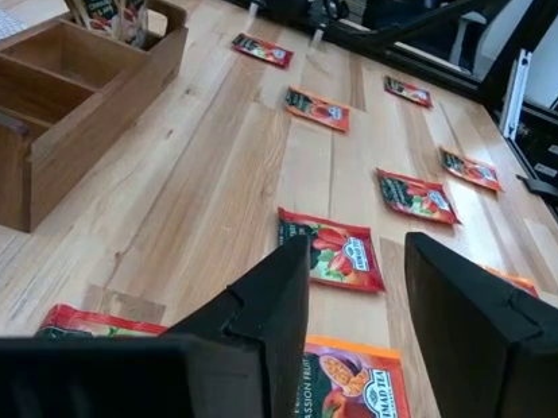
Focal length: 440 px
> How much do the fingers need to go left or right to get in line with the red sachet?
Left: 0.1 in
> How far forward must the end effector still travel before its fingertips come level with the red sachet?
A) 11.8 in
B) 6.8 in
B
